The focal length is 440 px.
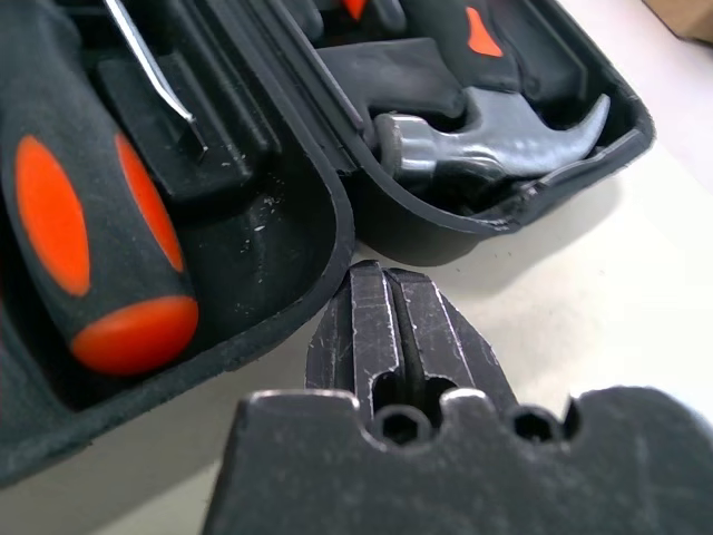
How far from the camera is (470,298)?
0.448 feet

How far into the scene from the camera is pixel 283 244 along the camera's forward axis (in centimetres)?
11.7

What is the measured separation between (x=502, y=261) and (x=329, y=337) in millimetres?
93

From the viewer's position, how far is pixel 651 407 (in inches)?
2.05

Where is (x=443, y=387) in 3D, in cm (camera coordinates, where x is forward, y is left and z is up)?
(6.4, -1.4, -1.8)

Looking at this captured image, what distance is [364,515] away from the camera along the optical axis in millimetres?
43

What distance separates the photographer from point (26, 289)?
0.293 ft

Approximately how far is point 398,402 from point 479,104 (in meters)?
0.117

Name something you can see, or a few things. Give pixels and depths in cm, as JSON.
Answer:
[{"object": "hinge", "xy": [347, 161], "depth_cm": 12.0}]

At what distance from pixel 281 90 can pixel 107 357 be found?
78 millimetres

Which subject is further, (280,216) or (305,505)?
(280,216)

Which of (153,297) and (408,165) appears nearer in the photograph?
(153,297)

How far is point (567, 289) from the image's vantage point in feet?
0.491

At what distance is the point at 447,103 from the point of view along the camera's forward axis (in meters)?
0.149

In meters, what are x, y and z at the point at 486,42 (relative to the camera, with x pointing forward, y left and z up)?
(0.164, -0.051, 0.083)

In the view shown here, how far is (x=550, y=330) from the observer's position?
0.459 feet

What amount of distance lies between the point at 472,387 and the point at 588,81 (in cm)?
16.8

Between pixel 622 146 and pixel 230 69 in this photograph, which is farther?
pixel 622 146
